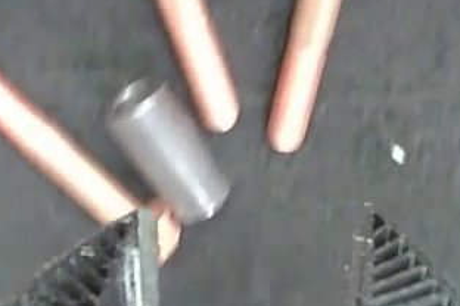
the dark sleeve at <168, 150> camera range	6 in
